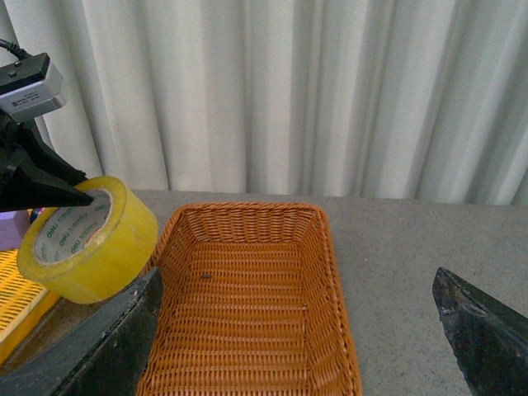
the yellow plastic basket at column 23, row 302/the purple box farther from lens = purple box
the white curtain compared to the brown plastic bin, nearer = brown plastic bin
